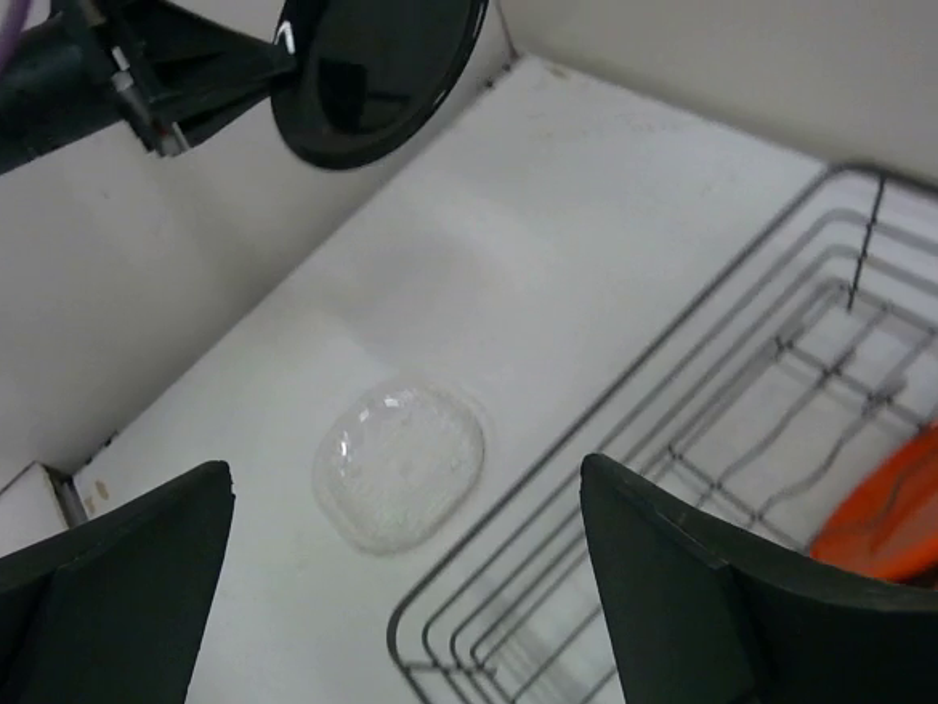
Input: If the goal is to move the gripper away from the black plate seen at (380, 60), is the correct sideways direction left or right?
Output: right
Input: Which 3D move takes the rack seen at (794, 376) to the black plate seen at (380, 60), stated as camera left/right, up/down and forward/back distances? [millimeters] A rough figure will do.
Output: left: 279 millimeters, up: 152 millimeters, back: 131 millimeters
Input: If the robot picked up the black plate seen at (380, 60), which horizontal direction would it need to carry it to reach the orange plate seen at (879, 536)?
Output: right
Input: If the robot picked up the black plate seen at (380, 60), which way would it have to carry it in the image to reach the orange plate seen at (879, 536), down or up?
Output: down
